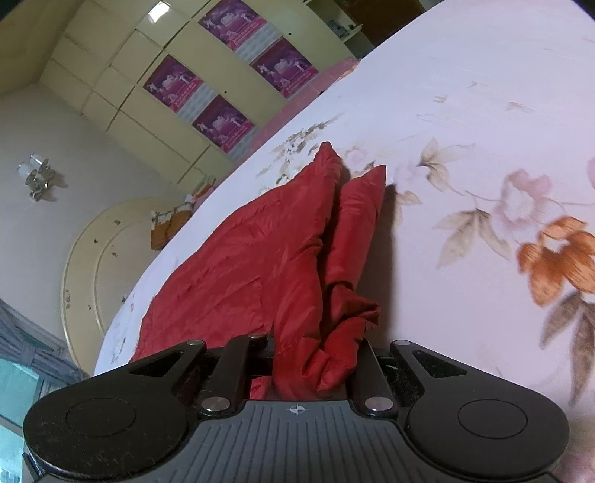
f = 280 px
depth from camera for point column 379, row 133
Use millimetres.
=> It's about 323 mm away.
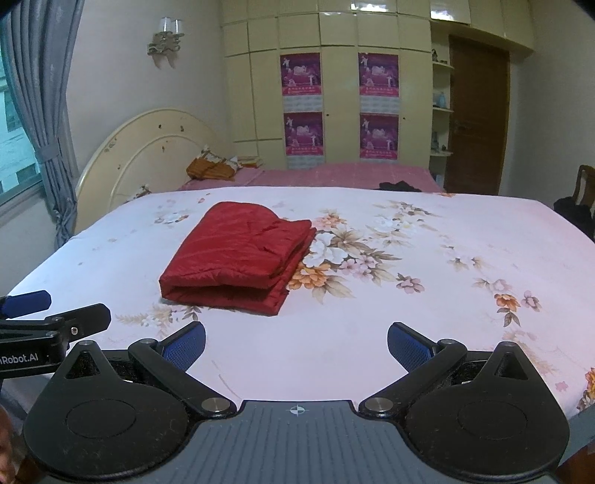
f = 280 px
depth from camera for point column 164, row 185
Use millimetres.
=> It's about 1681 mm away.
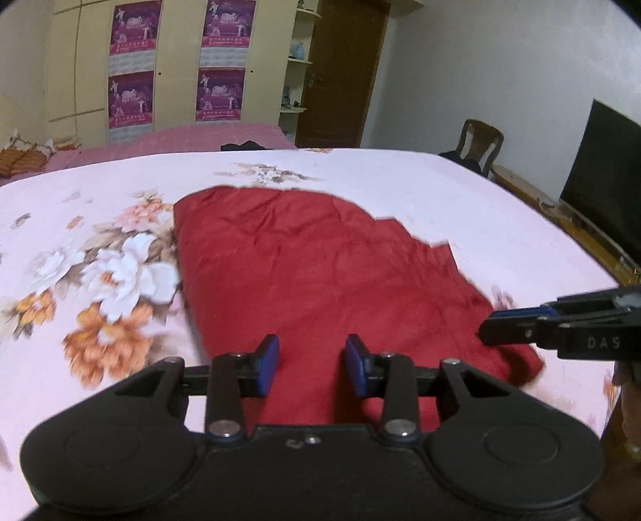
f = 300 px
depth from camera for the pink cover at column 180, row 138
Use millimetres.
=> It's about 1504 mm away.
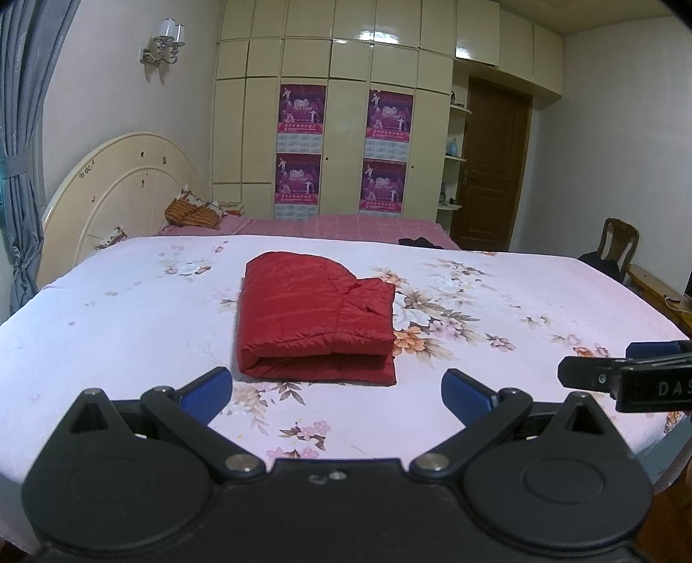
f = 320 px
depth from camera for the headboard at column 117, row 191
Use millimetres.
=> It's about 1202 mm away.
